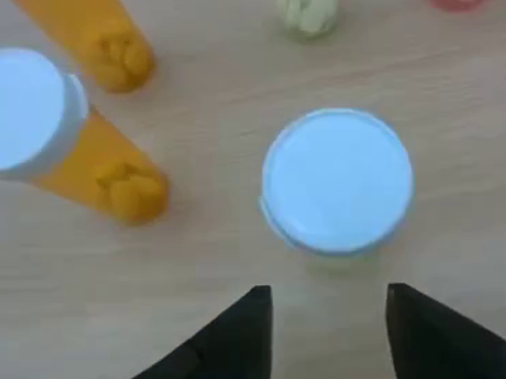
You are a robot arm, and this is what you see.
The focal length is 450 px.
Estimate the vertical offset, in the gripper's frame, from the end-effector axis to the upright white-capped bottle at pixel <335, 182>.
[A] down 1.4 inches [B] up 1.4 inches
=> [B] up 1.4 inches
